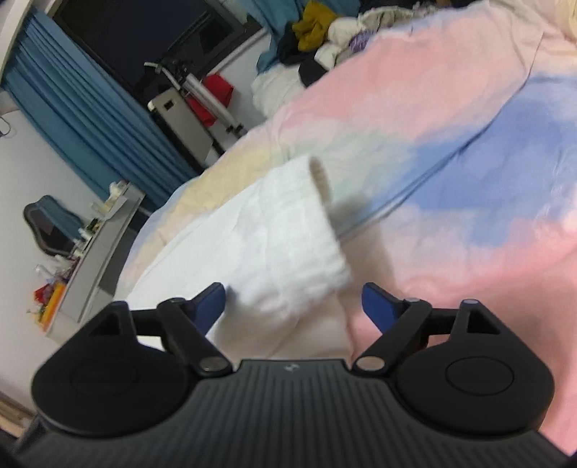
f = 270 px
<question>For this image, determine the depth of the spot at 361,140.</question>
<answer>32.3 centimeters</answer>
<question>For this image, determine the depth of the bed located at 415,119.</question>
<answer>28.3 centimeters</answer>
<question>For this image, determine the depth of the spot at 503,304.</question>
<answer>12.6 centimeters</answer>
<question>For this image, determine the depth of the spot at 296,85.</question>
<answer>98.6 centimeters</answer>
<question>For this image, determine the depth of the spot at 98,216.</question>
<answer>164.4 centimeters</answer>
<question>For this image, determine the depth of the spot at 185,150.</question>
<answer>95.0 centimeters</answer>
